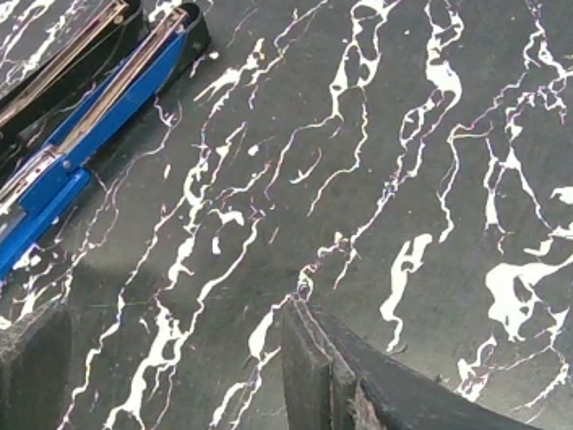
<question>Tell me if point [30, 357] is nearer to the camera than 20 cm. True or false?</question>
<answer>True.</answer>
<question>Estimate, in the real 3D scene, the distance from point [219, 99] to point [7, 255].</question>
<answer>18 cm.</answer>
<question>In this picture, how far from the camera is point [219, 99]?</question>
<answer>44 cm.</answer>
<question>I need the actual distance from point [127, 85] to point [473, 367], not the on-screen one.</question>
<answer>28 cm.</answer>
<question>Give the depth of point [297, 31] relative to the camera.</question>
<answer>45 cm.</answer>
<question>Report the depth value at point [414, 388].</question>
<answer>9 cm.</answer>
